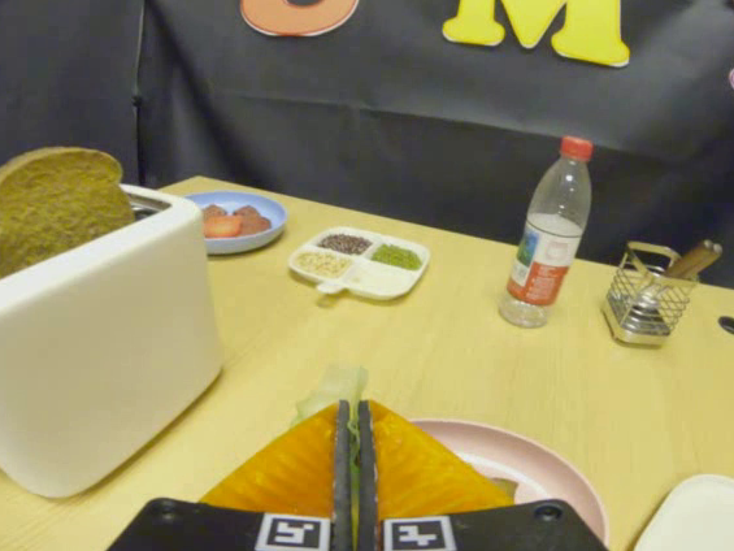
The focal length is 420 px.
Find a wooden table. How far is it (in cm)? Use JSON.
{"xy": [464, 369], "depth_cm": 35.8}
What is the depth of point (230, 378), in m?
0.31
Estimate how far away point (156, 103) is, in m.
0.89
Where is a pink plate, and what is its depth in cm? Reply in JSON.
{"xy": [535, 460], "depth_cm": 22.3}
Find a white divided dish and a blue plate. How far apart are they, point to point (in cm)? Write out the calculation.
White divided dish: at (360, 261), depth ≈ 52.9 cm
Blue plate: at (243, 244), depth ≈ 53.0 cm
Gap in the image plane ≈ 15.5 cm
Depth gap = 53.0 - 52.9 = 0.1 cm
Straight-line distance = sqrt(gap in the image plane^2 + depth gap^2) = sqrt(15.5^2 + 0.1^2) = 15.5 cm
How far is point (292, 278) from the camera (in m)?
0.49
